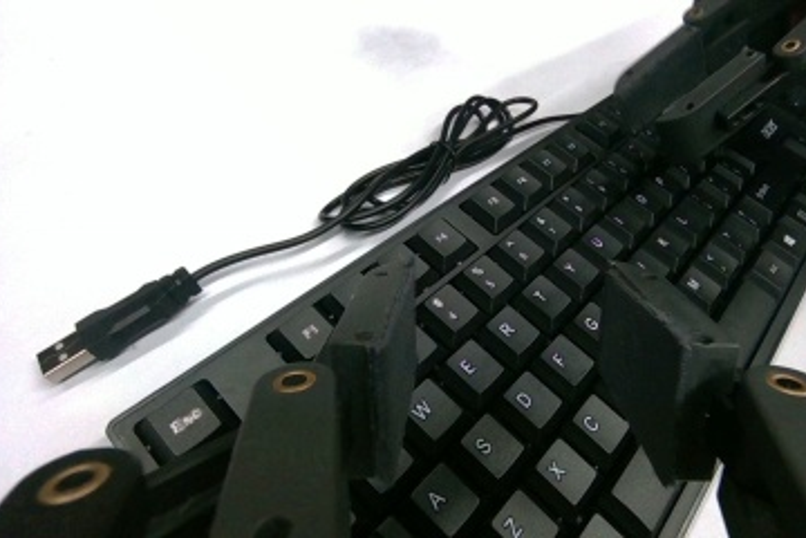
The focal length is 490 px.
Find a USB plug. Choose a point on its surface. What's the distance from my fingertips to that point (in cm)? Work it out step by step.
Where the fingertips would meet: at (509, 301), depth: about 11.4 cm
USB plug: at (110, 330), depth: about 14.4 cm
Ahead = object depth - fingertip depth = 14.4 - 11.4 = 3.0 cm
Right of the fingertips: about -11.6 cm
Down from the fingertips: about 1.1 cm
Distance = sqrt(ahead^2 + right^2 + down^2) = sqrt(3.0^2 + (-11.6)^2 + 1.1^2) = 12.0 cm
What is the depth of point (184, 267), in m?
0.160
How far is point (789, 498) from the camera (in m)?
0.054
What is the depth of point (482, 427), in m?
0.136
